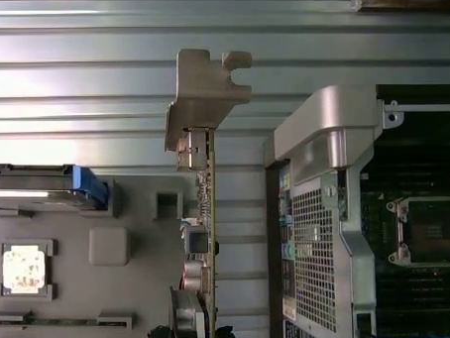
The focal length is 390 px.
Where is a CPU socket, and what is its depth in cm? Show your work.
Location: (434, 224)
Edges: (431, 198), (433, 267)
Size in the image = sqrt((433 - 431)**2 + (267 - 198)**2) = 69 px
Real size ~ 7.4 cm
Depth = focal length * real size / size in the image = 390 * 7.4 / 69 = 41.8 cm
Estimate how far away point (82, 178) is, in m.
0.269
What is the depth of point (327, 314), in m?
0.303
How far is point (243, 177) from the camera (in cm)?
43.5
